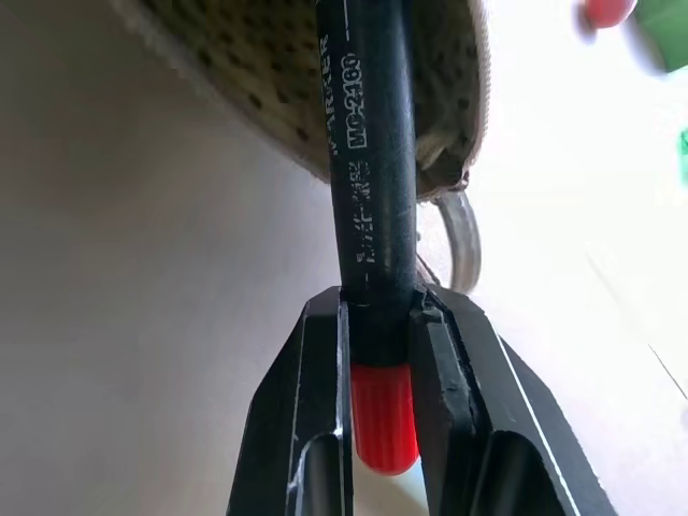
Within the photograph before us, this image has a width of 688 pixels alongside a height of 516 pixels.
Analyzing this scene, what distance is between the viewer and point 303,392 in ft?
0.203

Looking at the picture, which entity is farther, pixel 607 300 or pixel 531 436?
pixel 607 300

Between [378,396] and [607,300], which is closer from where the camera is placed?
[378,396]

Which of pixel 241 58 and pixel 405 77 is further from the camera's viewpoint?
pixel 241 58

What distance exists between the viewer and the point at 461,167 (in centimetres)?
10.1

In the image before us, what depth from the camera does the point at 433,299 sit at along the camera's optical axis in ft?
0.283

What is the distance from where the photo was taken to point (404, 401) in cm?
9.2

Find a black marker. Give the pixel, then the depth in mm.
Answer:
[371, 194], 80 mm

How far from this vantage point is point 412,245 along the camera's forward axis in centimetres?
8.6

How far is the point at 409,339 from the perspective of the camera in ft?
0.286

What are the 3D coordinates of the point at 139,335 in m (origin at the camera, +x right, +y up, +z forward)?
(-0.053, -0.021, 0.112)

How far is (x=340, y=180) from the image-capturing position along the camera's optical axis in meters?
0.081

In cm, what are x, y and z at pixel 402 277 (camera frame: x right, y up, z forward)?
(1.3, -0.4, 8.6)

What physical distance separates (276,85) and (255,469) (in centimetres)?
9.4

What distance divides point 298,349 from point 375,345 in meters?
0.024

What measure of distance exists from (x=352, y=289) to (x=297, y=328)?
1.7 cm

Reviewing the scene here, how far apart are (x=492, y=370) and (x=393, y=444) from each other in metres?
0.043

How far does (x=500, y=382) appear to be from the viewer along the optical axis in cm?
6.2
